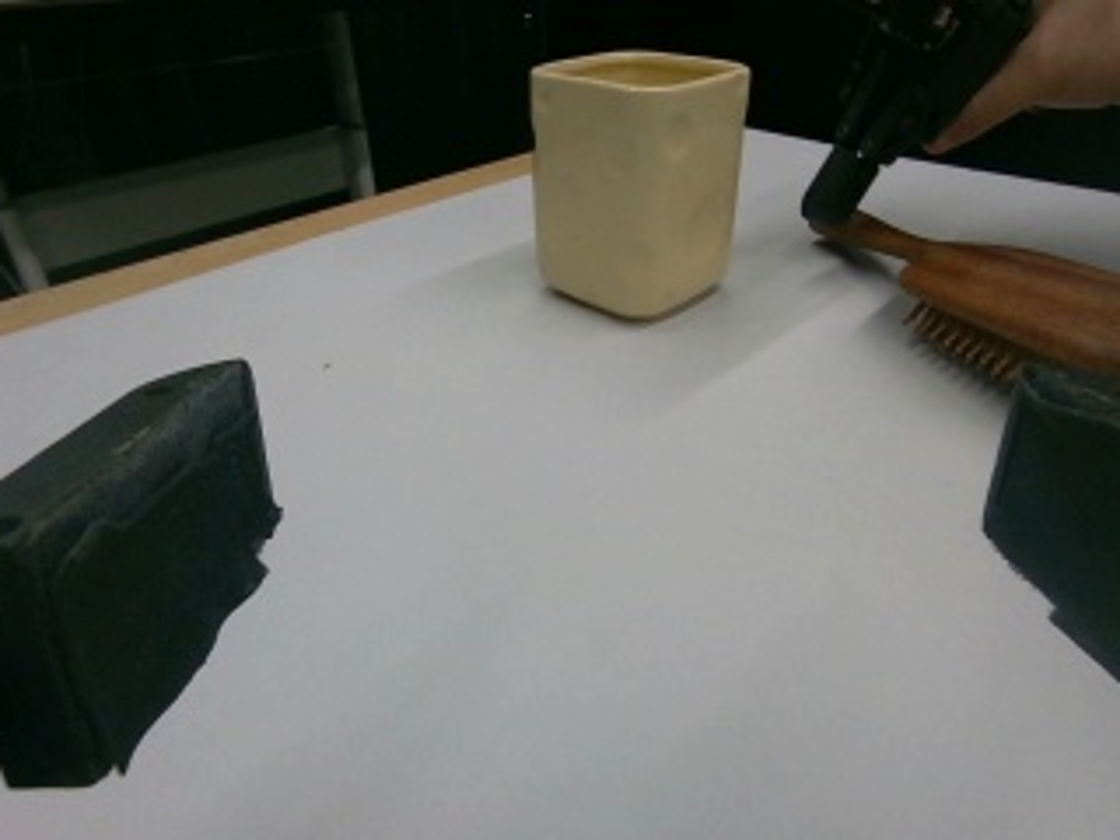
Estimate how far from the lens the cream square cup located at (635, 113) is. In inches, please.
12.4in
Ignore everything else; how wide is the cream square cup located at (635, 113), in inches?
3.9in
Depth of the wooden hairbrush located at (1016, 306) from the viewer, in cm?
30.5cm
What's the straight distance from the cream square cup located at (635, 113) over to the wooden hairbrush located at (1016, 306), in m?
0.174m
